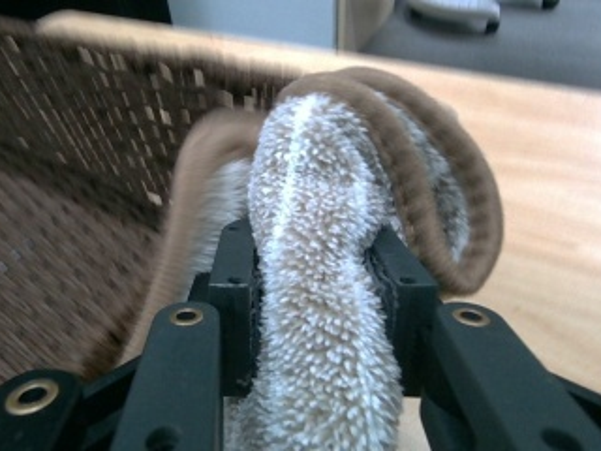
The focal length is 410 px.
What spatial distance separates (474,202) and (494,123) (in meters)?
0.259

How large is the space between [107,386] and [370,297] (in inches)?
1.94

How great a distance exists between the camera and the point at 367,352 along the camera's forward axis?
7.4cm

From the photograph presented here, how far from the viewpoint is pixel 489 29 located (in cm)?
173.1

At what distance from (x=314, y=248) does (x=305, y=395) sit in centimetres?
2.8

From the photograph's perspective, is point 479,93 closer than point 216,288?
No

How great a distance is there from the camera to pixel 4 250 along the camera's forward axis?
25.8 centimetres

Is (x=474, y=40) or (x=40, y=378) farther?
(x=474, y=40)

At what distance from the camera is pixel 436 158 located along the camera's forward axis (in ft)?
0.361

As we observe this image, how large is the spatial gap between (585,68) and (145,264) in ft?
5.746

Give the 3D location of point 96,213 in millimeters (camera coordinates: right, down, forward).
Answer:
(-143, -9, 275)

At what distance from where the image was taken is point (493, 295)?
23.0 cm

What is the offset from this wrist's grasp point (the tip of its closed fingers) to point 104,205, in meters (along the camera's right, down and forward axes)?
(-0.138, -0.020, 0.165)

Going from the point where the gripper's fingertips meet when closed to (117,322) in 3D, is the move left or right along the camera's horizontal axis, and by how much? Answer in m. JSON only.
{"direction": "left", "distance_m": 0.102}

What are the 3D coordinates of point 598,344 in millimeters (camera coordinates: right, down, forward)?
(145, 58, 210)

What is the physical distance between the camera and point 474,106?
355mm

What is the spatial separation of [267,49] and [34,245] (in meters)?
0.316

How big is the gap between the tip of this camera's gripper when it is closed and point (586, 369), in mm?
173

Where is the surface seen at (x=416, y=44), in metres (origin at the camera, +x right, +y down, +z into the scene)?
(0.466, -0.739, 1.698)

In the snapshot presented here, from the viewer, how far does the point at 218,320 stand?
0.224ft

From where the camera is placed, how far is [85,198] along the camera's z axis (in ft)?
0.930

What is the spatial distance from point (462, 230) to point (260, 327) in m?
0.068

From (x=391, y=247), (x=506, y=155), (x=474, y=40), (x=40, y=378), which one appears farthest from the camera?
(x=474, y=40)

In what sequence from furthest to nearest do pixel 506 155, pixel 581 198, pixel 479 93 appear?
pixel 479 93
pixel 506 155
pixel 581 198

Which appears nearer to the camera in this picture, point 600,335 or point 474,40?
point 600,335

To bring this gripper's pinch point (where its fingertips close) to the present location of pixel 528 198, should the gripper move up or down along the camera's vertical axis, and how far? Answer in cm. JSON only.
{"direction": "up", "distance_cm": 2.4}

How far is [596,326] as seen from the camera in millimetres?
217
